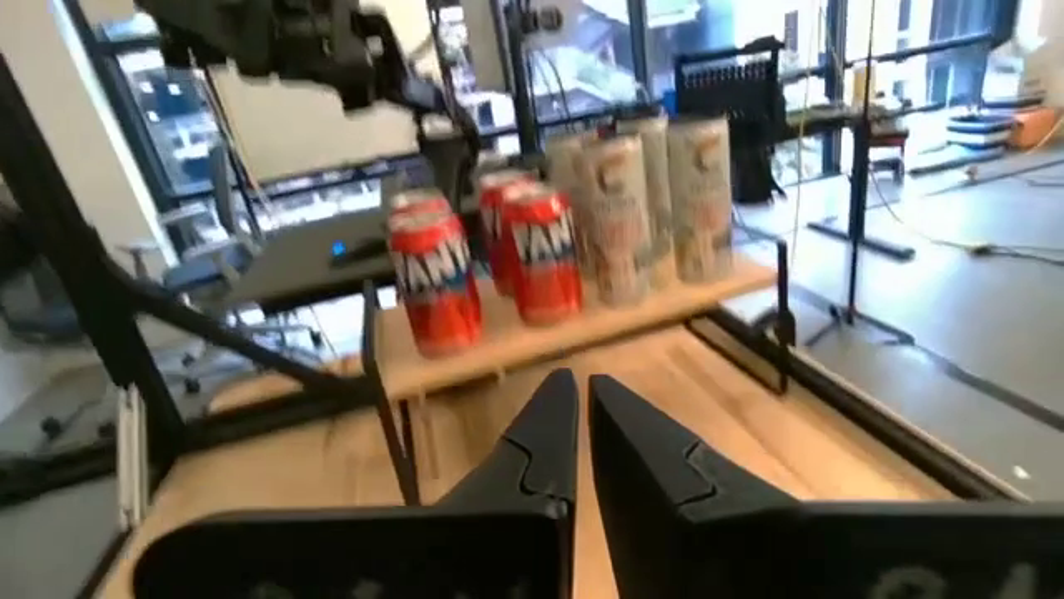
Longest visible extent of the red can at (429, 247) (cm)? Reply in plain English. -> Measured end to end, the red can at (429, 247) is approximately 12.4cm.
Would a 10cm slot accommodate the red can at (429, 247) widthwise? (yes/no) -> yes
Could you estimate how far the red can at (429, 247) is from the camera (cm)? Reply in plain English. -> Seen from the camera, the red can at (429, 247) lies at a depth of 43.9cm.
